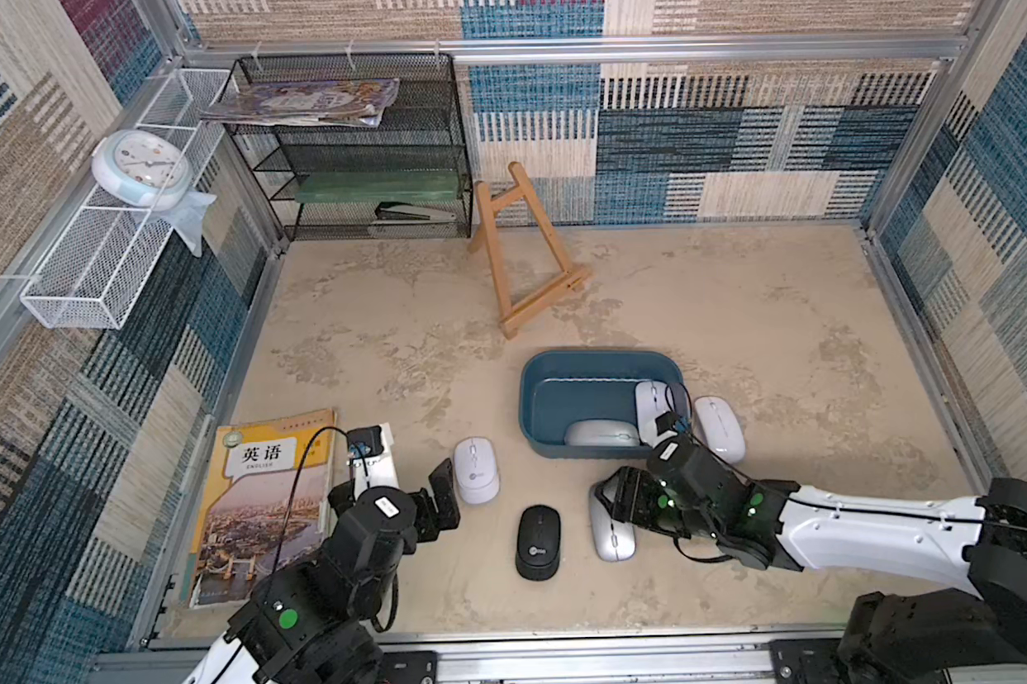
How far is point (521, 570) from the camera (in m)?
0.820
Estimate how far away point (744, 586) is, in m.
0.820
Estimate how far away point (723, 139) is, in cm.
112.0
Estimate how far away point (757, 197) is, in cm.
122.4
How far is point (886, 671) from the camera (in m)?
0.638
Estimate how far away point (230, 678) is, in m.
0.506
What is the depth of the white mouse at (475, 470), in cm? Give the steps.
Edges: (475, 434), (475, 505)
Physical span ≈ 10.0 cm
Span in the image = 505 - 434 = 71 px
Focal length ≈ 630 px
Distance = focal length * physical span / span in the image = 630 * 10.0 / 71 = 88.7 cm
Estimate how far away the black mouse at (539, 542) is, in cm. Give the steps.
Edges: (539, 502), (539, 581)
Physical span ≈ 10.1 cm
Span in the image = 581 - 502 = 79 px
Distance = focal length * physical span / span in the image = 630 * 10.1 / 79 = 80.5 cm
